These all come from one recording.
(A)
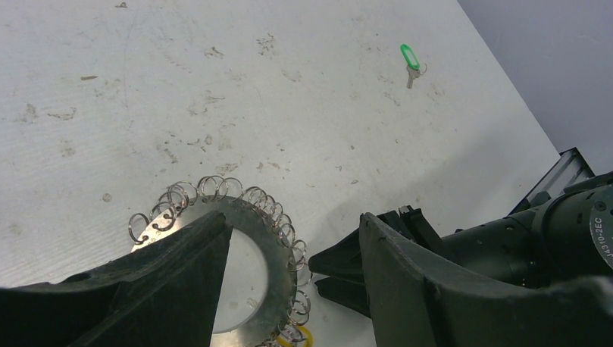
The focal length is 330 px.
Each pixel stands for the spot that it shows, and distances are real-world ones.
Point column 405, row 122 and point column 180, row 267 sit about 16.5 inches from each other.
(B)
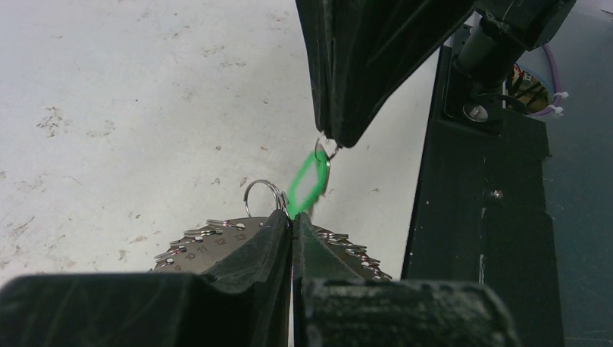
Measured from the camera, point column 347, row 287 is 1.3 inches away.
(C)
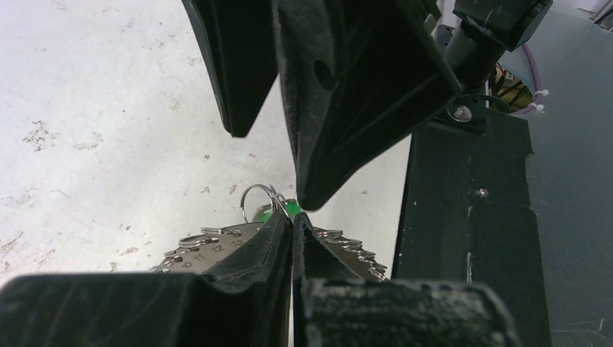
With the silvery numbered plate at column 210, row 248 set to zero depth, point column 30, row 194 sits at 4.5 inches.
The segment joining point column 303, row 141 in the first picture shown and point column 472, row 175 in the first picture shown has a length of 11.1 inches.
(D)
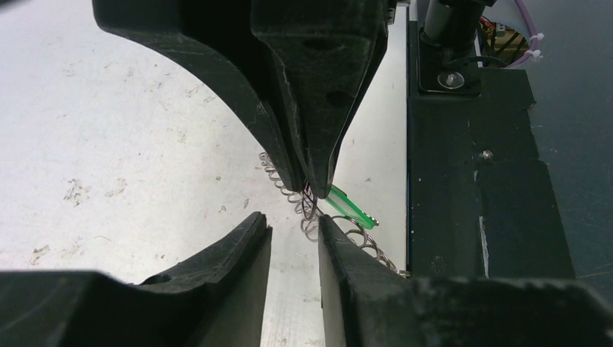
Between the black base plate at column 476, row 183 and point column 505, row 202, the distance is 1.2 inches.
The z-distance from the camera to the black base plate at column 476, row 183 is 12.7 inches.
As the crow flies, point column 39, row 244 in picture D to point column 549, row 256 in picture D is 18.8 inches.
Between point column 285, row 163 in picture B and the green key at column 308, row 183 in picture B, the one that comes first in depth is the green key at column 308, row 183 in picture B.
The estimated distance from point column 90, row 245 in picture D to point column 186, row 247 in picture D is 3.9 inches.
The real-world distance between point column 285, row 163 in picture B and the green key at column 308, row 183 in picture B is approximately 6.4 inches.
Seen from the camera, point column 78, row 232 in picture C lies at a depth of 10.3 inches.
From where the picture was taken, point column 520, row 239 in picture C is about 12.3 inches away.
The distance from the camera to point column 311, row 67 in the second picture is 5.2 inches.
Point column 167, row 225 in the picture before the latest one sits 10.8 inches from the camera.
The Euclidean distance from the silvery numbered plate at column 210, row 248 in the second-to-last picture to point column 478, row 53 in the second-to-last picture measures 14.6 inches.
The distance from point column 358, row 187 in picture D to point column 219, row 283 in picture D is 10.7 inches.
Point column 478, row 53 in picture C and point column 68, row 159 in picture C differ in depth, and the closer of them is point column 68, row 159 in picture C.
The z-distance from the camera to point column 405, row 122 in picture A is 18.1 inches.
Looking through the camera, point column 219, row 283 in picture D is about 2.7 inches away.
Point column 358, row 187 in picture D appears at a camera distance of 13.0 inches.
